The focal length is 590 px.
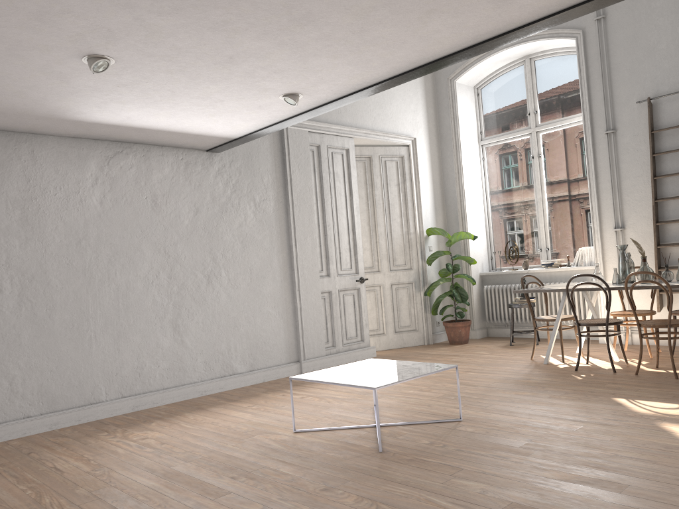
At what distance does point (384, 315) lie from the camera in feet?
26.4

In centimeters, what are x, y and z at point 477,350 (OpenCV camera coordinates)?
(172, 114, 731)

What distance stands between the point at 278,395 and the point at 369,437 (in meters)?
1.80

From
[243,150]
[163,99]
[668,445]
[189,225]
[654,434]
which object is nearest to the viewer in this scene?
[668,445]

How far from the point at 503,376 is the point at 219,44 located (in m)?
3.93

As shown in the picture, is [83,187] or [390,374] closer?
[390,374]

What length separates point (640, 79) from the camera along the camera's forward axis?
6.70 metres

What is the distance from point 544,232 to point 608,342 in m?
2.96

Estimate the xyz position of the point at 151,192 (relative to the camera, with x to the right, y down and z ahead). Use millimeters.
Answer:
(-1788, -638, 5593)

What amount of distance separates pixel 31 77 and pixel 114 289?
7.11 feet

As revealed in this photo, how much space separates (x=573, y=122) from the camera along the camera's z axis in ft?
25.5

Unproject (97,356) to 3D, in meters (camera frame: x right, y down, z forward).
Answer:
(-2.12, 0.85, 5.14)

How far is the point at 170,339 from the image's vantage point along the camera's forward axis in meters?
5.62

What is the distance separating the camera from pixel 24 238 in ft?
15.8

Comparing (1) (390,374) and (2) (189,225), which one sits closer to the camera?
(1) (390,374)

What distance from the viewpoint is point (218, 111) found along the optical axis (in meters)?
4.68

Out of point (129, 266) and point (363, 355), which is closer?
point (129, 266)

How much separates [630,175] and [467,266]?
252 cm

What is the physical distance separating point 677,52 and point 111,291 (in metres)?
6.37

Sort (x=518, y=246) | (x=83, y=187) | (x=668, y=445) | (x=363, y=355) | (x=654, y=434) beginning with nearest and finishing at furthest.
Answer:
(x=668, y=445) → (x=654, y=434) → (x=83, y=187) → (x=363, y=355) → (x=518, y=246)

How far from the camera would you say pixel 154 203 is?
5.60m

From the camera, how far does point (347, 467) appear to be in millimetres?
3343

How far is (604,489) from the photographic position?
275 centimetres
